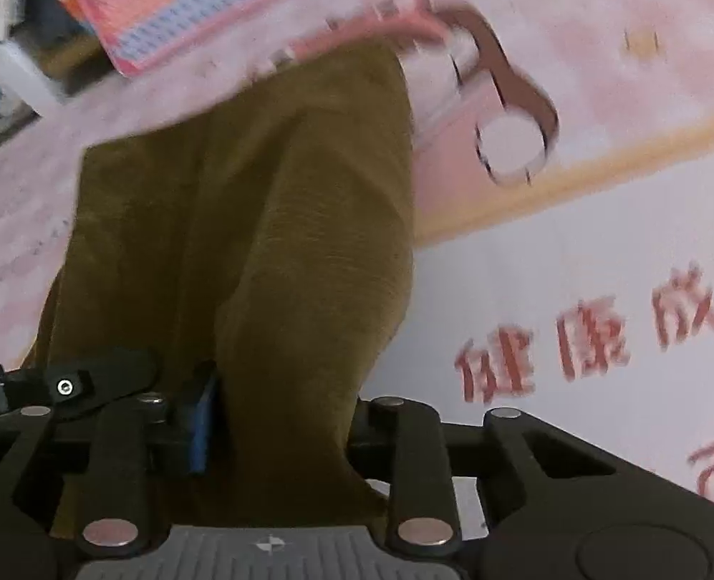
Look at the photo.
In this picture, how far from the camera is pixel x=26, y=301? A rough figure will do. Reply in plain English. As far as I can tell, pixel x=26, y=301 is 0.34 metres from the camera.
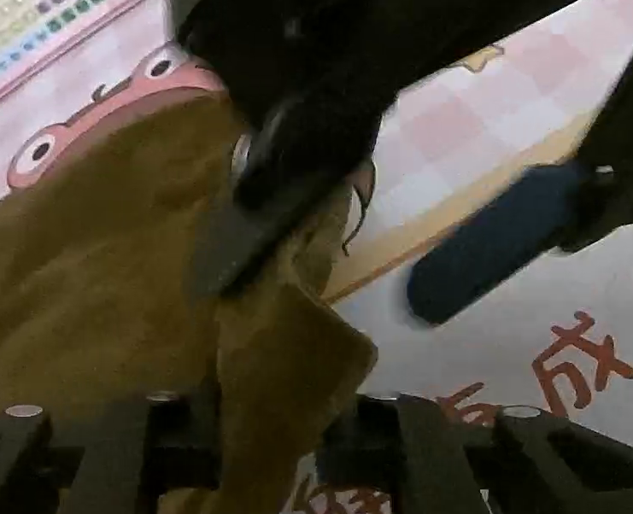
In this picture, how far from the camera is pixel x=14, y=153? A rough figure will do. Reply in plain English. As far as I can tell, pixel x=14, y=153 is 0.36 metres from the camera.
